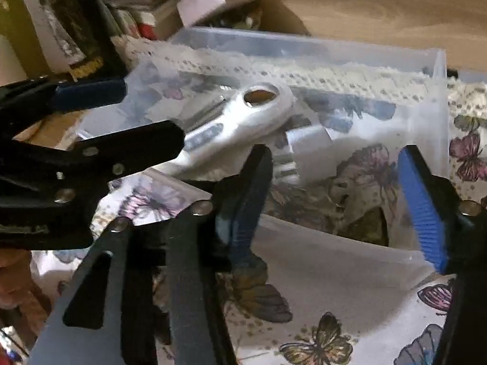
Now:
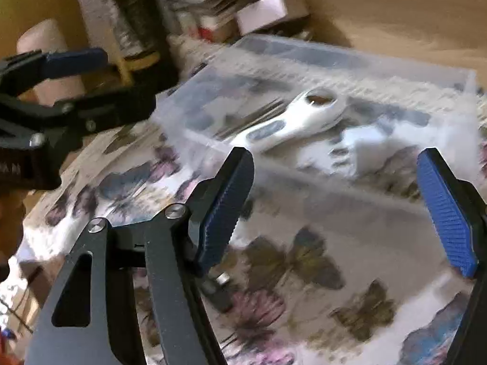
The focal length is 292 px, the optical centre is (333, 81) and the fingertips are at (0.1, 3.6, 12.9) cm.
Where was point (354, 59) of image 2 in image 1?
[305, 45]
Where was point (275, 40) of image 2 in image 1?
[216, 31]
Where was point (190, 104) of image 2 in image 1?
[134, 110]
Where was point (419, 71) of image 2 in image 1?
[381, 55]
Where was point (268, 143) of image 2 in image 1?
[206, 151]
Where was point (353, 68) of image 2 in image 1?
[304, 56]
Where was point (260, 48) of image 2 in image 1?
[201, 42]
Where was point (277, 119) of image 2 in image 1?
[216, 122]
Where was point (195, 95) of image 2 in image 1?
[138, 99]
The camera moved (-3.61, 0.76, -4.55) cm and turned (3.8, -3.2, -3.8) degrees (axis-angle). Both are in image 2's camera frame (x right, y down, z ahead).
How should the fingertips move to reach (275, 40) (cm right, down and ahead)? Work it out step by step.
In image 1: (216, 31)
Lens distortion: too large to triangulate
Estimated depth ≈ 32.2 cm
Right of the camera ≈ -6.6 cm
Down from the camera ≈ -4.7 cm
From the fingertips = (right, down, depth) - fingertips = (-6.6, -4.7, 32.2) - (0.1, 3.6, 12.9) = (-6.7, -8.3, 19.3) cm
Between the fingers? no
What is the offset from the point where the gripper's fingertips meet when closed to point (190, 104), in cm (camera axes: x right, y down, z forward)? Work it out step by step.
In image 1: (134, 110)
Lens distortion: too large to triangulate
Estimated depth ≈ 25.8 cm
Right of the camera ≈ -13.8 cm
Down from the camera ≈ 2.2 cm
From the fingertips = (right, down, depth) - fingertips = (-13.8, 2.2, 25.8) - (0.1, 3.6, 12.9) = (-13.9, -1.4, 12.9) cm
Between the fingers? no
